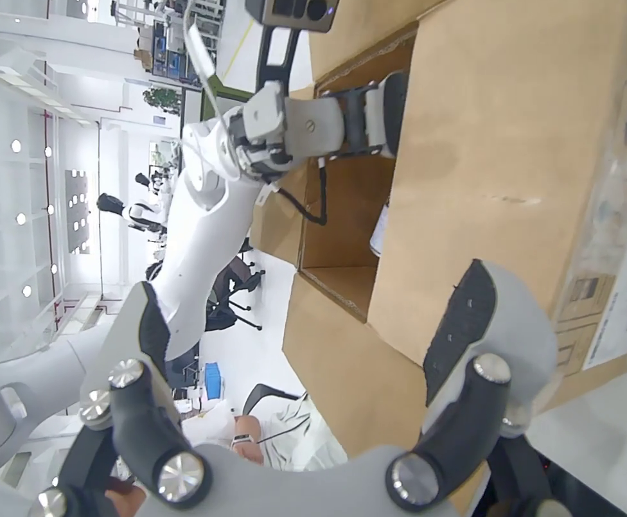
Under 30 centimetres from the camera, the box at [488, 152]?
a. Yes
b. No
a
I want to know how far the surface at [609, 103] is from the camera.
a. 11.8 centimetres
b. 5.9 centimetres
a
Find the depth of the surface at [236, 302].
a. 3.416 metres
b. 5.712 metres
a
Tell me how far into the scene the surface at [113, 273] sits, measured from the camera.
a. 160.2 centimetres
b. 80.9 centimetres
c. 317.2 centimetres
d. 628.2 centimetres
d
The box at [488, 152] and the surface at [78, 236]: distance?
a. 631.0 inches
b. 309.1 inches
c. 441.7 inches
b
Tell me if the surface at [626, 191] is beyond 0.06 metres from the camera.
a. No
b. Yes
b
